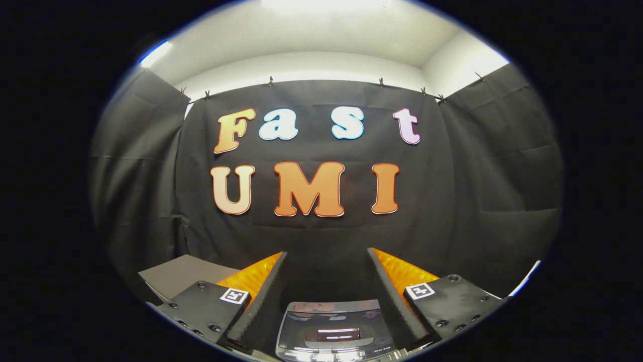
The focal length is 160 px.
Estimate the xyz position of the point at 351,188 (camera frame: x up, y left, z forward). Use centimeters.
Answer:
(-2.8, -13.8, 85.8)

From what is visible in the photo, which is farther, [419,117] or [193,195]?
[419,117]

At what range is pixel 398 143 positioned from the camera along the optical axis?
902mm

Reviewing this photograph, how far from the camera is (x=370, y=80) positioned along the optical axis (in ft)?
3.587

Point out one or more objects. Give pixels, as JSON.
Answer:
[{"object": "washing machine", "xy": [331, 329]}]

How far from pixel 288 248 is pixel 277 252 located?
0.075 metres

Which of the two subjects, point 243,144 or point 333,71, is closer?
point 243,144

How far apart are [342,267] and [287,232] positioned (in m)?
0.396

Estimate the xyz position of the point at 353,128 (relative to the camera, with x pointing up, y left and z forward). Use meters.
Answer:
(0.375, -0.161, 0.898)

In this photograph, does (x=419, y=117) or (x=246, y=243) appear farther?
(x=419, y=117)

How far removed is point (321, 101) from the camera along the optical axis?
90.8 centimetres

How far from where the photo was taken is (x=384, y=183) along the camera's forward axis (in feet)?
2.854

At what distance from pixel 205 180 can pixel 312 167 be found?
705mm

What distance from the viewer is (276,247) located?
0.812 m

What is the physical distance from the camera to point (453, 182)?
89.6 centimetres

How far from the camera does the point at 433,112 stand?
95.7 centimetres

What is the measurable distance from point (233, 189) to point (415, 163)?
3.645 ft

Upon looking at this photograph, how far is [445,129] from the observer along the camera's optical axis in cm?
94.5
